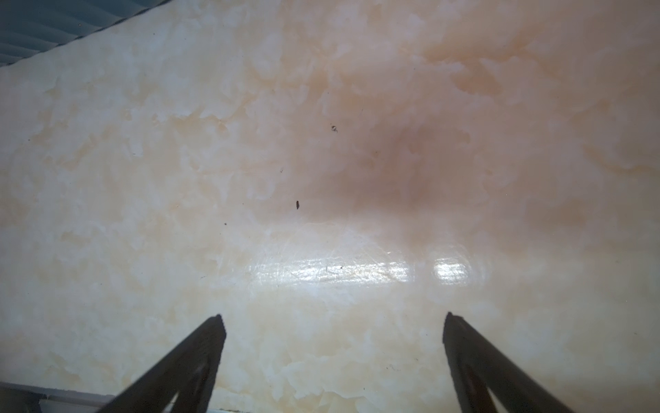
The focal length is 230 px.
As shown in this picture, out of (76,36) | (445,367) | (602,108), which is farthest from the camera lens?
(76,36)

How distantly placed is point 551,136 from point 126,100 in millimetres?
311

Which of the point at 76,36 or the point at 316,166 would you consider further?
the point at 76,36

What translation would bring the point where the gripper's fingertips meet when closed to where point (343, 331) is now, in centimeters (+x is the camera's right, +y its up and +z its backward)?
(1.1, -4.3, -8.5)

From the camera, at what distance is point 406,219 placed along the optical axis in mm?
159

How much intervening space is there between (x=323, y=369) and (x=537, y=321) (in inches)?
6.10

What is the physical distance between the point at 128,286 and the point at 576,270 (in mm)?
359

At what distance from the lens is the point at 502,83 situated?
0.136 meters

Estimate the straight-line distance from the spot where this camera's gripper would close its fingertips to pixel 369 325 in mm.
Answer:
92

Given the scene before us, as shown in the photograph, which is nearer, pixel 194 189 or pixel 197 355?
pixel 197 355

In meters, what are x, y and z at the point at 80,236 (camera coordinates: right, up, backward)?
(-0.247, -0.032, -0.229)

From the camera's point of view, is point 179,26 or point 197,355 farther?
point 179,26

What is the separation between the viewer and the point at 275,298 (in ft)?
0.622

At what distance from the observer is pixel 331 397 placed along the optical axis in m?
0.190

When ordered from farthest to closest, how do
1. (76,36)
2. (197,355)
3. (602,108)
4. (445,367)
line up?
(76,36) > (445,367) > (602,108) > (197,355)

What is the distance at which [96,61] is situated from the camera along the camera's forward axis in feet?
0.644

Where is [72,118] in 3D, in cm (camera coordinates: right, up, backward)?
(-23.5, 7.1, -21.1)

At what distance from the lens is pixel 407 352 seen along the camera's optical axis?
171 mm

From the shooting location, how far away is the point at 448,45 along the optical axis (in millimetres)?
139

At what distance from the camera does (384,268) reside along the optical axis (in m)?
0.166

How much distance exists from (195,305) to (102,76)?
20.1cm

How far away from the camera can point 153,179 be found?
200 mm

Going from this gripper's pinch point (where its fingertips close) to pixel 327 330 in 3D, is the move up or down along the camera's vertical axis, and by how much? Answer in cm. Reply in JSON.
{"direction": "down", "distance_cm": 4.4}

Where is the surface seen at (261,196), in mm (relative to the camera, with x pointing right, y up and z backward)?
(-53, 4, -180)

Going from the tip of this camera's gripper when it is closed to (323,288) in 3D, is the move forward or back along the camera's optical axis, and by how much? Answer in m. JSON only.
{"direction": "forward", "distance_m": 0.084}

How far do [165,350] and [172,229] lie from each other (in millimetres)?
117

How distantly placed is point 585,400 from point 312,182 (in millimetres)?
225
